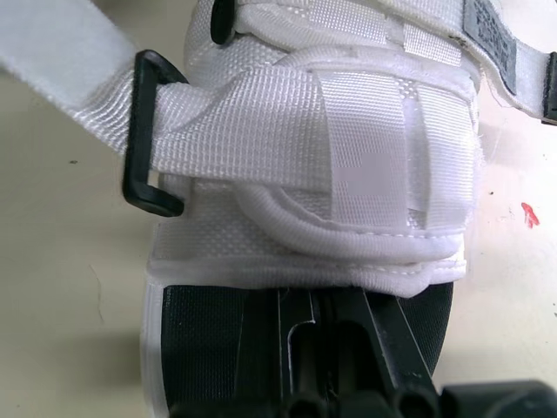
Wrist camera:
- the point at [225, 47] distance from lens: 0.074m.
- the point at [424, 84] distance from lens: 0.079m.
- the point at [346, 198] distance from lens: 0.067m.
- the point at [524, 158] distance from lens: 0.161m.
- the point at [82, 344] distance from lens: 0.102m.
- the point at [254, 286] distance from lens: 0.074m.
